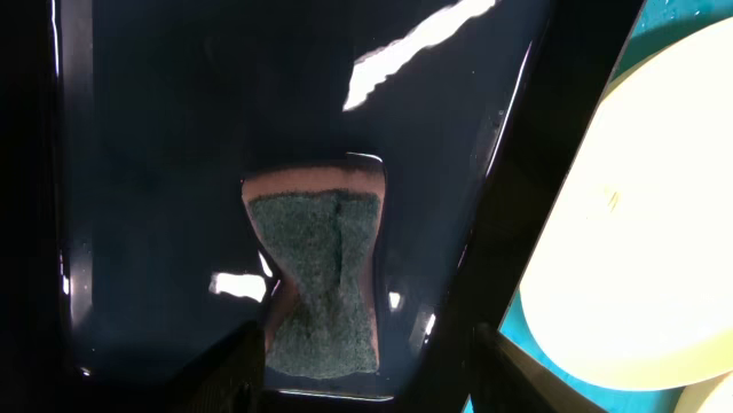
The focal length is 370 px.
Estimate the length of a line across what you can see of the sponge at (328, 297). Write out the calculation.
True size ≈ 9.4 cm
Endpoints: (310, 167), (340, 377)
Size in the image = √((340 - 310)² + (377 - 167)²) = 212 px
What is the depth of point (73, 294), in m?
0.16
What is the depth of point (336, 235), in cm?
14.0
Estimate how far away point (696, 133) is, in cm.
16.5
